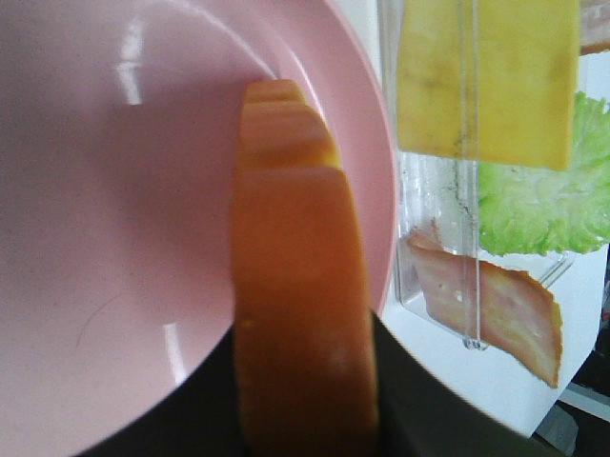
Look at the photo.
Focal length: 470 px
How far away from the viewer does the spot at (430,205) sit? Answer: Roughly 25.3 centimetres from the viewpoint.
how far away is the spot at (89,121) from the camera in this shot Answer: Approximately 14.1 centimetres.
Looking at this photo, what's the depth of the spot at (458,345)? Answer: The depth is 34.2 centimetres.
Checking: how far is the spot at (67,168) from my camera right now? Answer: I'd say 13.9 centimetres.
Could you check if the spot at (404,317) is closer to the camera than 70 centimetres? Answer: yes
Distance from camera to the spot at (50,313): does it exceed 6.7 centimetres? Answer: yes
